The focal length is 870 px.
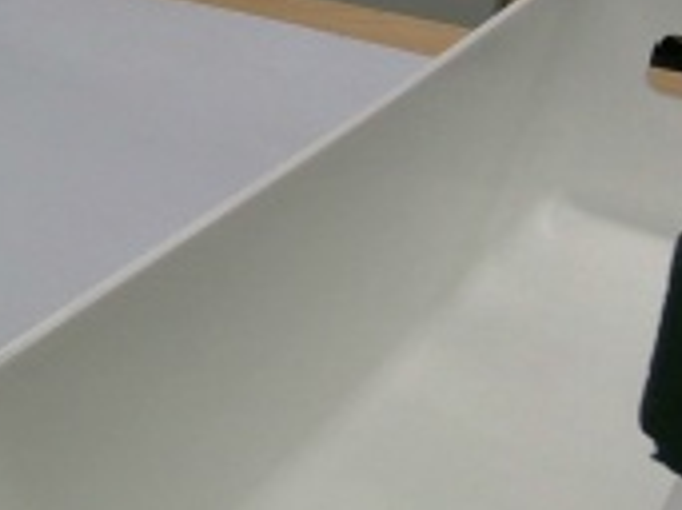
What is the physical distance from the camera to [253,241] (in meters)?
0.193

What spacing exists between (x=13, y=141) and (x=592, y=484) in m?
0.291

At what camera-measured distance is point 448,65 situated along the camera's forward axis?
247 mm

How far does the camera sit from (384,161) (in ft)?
0.768

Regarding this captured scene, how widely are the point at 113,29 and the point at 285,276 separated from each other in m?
0.372

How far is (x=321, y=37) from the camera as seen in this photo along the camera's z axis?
51.1cm

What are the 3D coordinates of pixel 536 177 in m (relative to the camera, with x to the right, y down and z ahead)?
(0.069, -0.029, 0.339)

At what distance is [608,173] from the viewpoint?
1.114ft

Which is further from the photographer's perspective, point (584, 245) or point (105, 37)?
point (105, 37)

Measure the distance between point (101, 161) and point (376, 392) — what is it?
0.185 meters

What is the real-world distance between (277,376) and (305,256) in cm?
3.2

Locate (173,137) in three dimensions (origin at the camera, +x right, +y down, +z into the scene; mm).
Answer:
(-79, -56, 404)

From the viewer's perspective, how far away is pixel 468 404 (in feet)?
0.882

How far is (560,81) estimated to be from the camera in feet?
1.051

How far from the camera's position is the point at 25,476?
15.2 centimetres

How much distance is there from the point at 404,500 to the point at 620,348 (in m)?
0.095

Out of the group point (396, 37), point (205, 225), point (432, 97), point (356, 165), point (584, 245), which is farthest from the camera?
point (396, 37)

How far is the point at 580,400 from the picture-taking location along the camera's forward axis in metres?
0.274

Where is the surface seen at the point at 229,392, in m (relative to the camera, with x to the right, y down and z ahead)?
(-0.027, 0.032, 0.205)

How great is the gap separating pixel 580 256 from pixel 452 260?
0.058 meters

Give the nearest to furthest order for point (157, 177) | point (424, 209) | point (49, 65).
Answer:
1. point (424, 209)
2. point (157, 177)
3. point (49, 65)

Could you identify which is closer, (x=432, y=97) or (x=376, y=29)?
(x=432, y=97)

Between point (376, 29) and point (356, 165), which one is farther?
point (376, 29)
